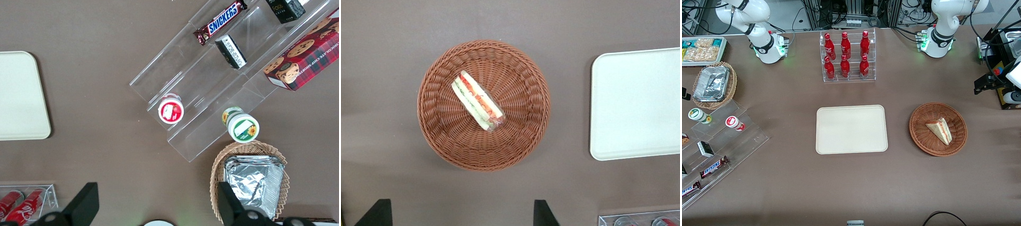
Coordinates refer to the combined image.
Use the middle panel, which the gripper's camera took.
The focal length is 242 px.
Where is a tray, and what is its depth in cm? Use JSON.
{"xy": [636, 104], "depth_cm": 59.1}
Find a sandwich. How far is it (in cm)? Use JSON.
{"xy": [478, 100], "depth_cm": 48.4}
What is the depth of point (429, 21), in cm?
53.7
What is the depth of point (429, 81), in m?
0.511
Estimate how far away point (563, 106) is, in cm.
59.0
